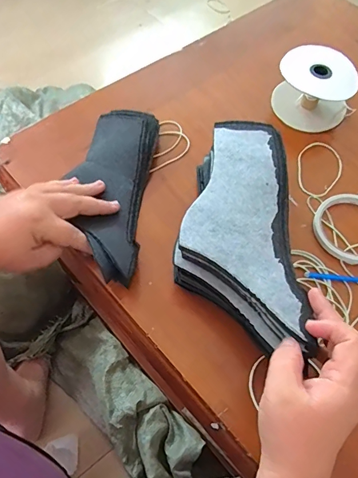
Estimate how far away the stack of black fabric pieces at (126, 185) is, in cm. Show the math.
Opposite edges: (134, 110), (105, 281)
Actual span: about 19.7 cm
Apparent span = sqrt((134 - 105)^2 + (281 - 110)^2) = 173 px
Focal length: about 390 px
Depth = focal length * actual span / apparent span = 390 * 19.7 / 173 = 44.4 cm
